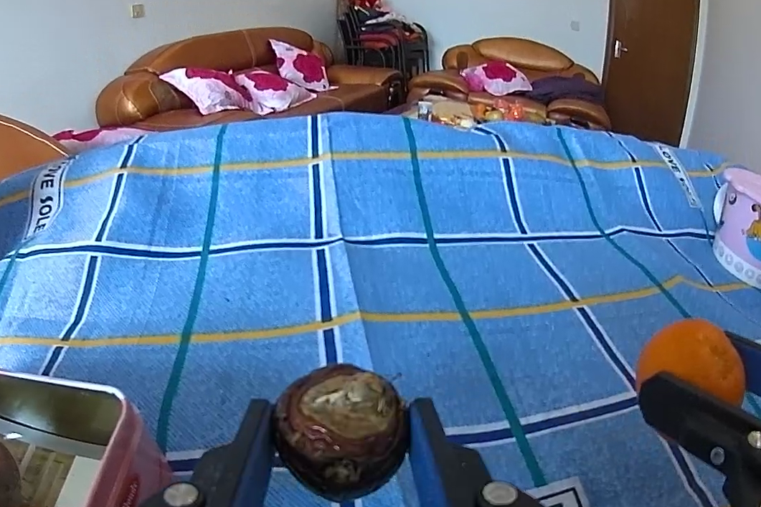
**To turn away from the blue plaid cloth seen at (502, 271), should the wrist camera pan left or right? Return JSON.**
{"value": "left"}

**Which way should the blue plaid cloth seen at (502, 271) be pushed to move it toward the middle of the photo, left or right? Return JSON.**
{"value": "left"}

